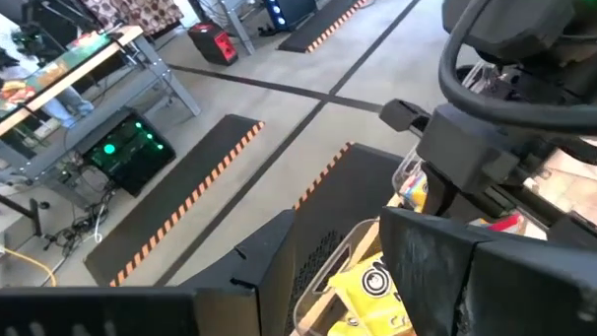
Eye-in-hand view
| closer to camera (point (390, 17) vs point (78, 127)) | point (78, 127) |
| point (11, 44) observed depth | 2.8 m |
| point (174, 242) z-depth | 2.0 m |
